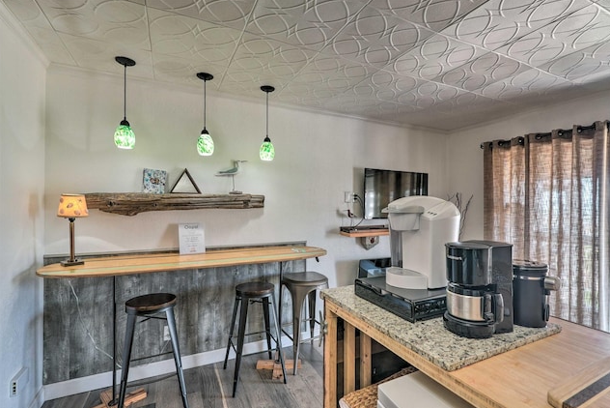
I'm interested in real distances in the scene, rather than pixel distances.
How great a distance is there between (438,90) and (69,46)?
9.34ft

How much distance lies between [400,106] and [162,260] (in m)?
2.69

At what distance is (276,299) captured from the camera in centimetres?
286

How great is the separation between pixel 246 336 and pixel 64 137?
7.33ft

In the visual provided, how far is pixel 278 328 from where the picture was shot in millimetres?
2348

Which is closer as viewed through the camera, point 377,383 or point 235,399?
point 377,383

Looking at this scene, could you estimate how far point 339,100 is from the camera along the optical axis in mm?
2815

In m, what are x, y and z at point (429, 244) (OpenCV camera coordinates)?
(0.57, 0.18, 1.30)

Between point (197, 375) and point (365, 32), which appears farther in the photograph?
point (197, 375)

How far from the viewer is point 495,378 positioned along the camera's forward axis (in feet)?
2.68

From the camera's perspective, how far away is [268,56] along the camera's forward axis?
1.98m

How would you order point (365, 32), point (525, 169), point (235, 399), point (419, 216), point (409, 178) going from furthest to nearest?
point (409, 178)
point (525, 169)
point (235, 399)
point (365, 32)
point (419, 216)

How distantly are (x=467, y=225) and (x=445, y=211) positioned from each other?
9.35 feet

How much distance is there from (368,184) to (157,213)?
7.27ft

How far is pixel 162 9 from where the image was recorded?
1491 mm

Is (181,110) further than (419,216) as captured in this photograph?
Yes

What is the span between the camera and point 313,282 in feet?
7.85

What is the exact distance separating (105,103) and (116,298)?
60.5 inches

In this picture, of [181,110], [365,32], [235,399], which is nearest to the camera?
[365,32]

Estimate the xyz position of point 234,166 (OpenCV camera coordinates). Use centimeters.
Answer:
(-68, -35, 271)

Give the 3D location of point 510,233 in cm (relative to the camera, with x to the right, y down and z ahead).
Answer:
(229, 33, 316)

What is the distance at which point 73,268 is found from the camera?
74.8 inches

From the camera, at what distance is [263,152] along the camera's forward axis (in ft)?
8.08
